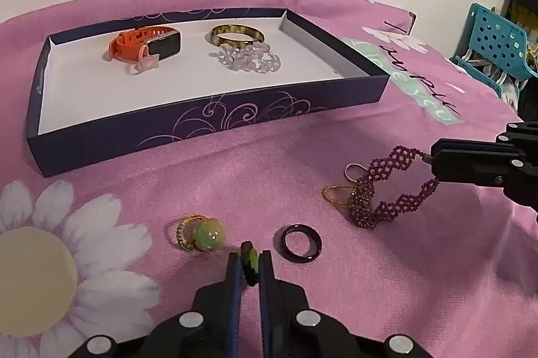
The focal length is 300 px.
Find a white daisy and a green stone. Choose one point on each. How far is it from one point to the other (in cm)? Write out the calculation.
White daisy: at (37, 291), depth ≈ 11.1 cm
Green stone: at (207, 234), depth ≈ 14.0 cm
Gap in the image plane ≈ 8.6 cm
Depth gap = 14.0 − 11.1 = 2.9 cm
Distance = √(gap in the image plane² + depth gap²) = √(8.6² + 2.9²) = 9.1 cm
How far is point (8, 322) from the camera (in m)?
0.095
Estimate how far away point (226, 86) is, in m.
0.244
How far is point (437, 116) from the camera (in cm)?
27.9
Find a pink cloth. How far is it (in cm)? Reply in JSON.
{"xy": [465, 273], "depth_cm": 14.9}
